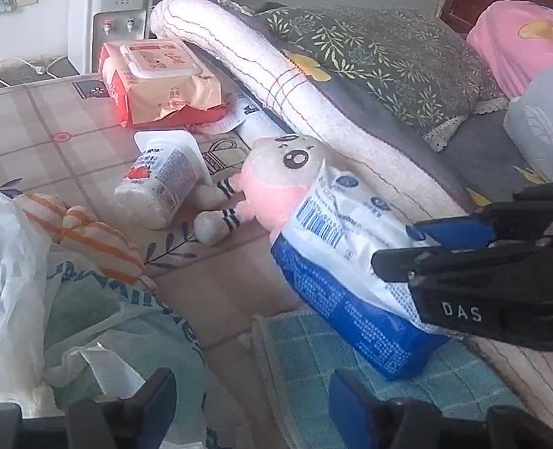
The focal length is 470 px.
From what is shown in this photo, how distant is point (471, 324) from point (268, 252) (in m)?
0.23

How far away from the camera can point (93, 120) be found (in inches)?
19.36

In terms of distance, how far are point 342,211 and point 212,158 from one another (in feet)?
0.76

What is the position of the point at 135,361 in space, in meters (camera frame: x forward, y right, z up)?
(0.188, -0.061, -0.058)

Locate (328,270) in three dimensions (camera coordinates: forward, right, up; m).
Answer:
(0.285, 0.032, -0.028)

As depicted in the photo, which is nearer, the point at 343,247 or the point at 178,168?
the point at 343,247

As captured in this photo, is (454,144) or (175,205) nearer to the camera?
(175,205)

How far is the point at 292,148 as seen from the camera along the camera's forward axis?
0.38 metres

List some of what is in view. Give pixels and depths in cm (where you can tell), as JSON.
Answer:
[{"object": "pink plush doll", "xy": [280, 181], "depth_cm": 36.0}, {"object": "white tube pack", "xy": [161, 181], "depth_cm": 35.5}, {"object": "water dispenser", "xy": [111, 18]}, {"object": "light blue towel", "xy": [374, 381]}, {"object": "rolled blanket", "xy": [306, 101], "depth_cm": 46.1}, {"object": "red wipes pack", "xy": [161, 81], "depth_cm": 47.4}]

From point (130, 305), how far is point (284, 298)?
15.1 centimetres

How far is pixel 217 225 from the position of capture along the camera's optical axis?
0.37 m

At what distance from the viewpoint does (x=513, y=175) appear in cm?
53.9

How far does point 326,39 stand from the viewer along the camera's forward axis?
55.2 cm

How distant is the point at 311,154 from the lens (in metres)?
0.37

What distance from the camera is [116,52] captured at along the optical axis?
0.52m

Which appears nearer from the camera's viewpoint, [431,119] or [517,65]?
[431,119]

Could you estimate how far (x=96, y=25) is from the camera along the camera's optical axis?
1478 millimetres

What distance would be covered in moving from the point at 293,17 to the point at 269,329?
432mm
